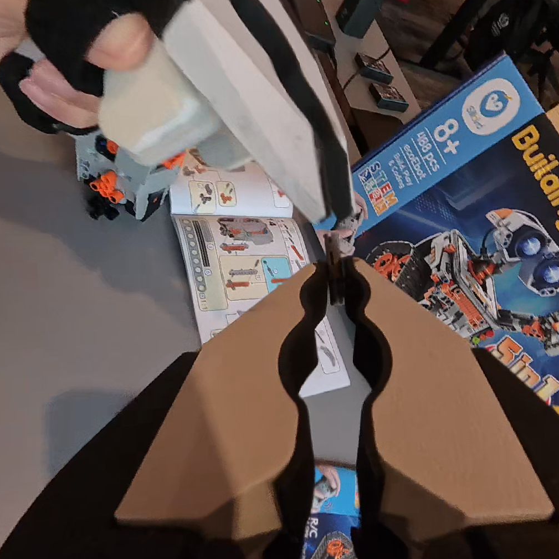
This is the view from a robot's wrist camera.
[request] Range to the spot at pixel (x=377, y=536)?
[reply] Approximately 33.2 centimeters.
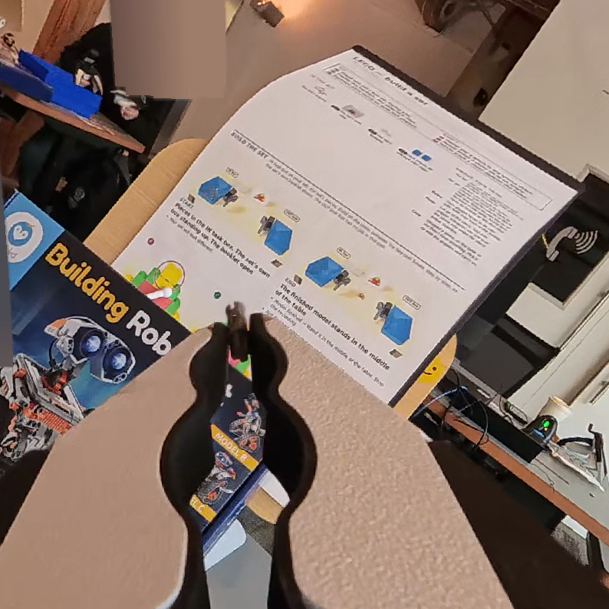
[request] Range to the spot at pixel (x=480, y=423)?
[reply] Approximately 165.3 centimeters.
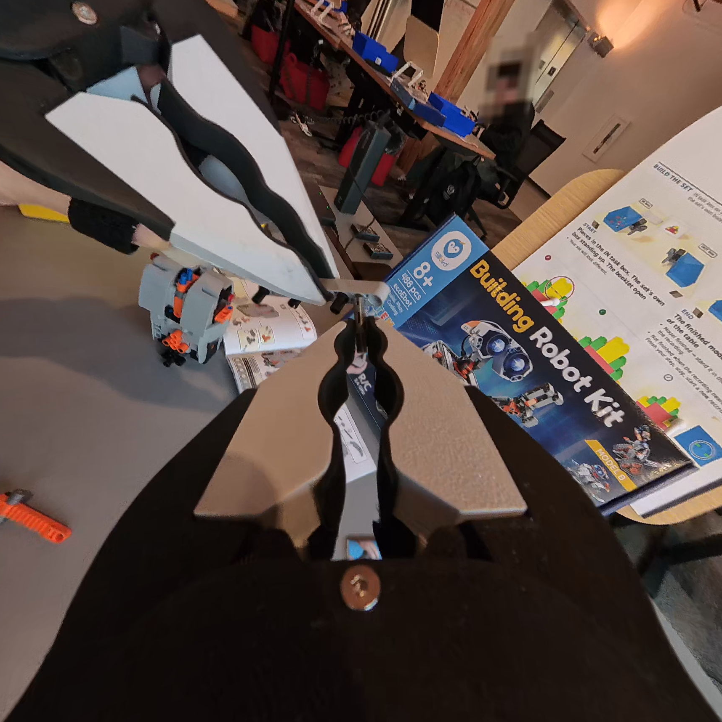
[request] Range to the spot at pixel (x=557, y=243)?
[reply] Approximately 38.9 centimeters.
